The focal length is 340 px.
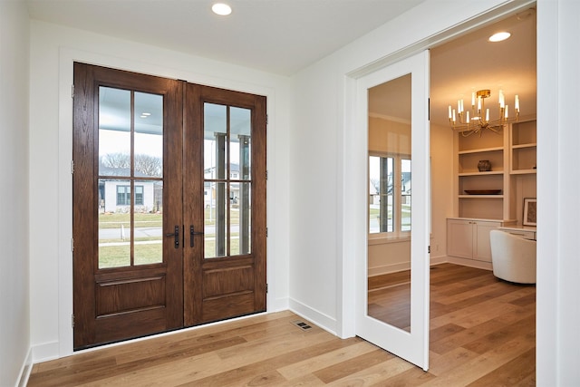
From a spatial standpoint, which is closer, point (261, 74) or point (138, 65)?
point (138, 65)

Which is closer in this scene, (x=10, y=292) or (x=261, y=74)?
(x=10, y=292)

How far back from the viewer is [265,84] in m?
3.82

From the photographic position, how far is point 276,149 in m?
3.89

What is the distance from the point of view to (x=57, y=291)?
2750 mm

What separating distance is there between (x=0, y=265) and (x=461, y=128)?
23.4ft

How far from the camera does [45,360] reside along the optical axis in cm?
268

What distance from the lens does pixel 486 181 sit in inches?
269

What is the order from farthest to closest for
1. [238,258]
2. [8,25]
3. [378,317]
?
[238,258]
[378,317]
[8,25]

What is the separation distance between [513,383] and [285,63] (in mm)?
3407

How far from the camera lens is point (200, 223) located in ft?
11.2

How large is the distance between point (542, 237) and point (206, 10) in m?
2.66

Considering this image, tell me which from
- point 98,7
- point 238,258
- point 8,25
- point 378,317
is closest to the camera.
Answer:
point 8,25

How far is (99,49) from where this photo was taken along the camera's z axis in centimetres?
294

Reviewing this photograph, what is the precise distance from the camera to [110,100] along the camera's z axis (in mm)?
3014

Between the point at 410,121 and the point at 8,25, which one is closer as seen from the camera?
the point at 8,25

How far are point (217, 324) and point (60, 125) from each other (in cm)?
233

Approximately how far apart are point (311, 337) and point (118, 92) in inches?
113

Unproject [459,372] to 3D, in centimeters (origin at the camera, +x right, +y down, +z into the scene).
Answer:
(128, 135, 254)

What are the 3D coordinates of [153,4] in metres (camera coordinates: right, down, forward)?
(-1.00, -1.38, 2.45)

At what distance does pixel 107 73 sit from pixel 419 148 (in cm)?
275

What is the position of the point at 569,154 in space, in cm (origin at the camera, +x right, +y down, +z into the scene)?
(141, -20, 169)

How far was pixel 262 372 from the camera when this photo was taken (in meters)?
2.54
